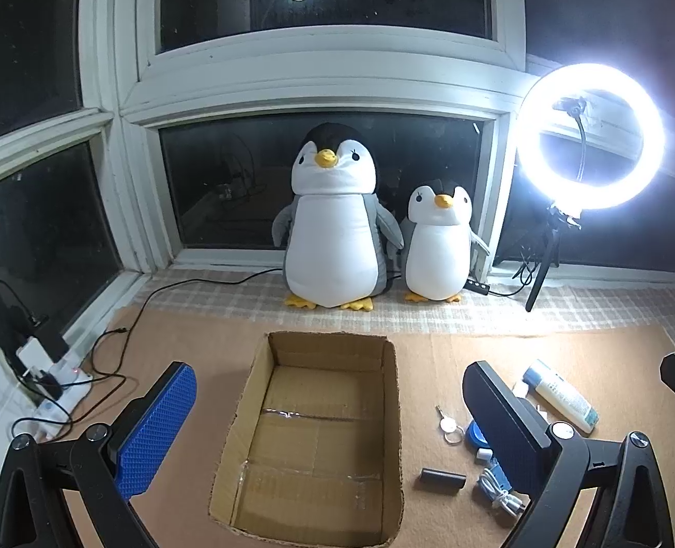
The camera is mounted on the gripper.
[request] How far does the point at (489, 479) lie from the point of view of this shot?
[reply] The point at (489, 479) sits about 26.9cm away.
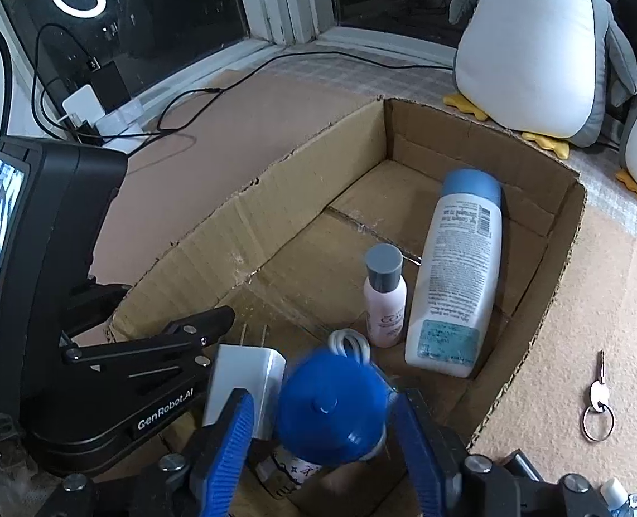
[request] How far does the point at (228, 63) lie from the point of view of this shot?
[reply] The point at (228, 63) sits about 50.9cm away.
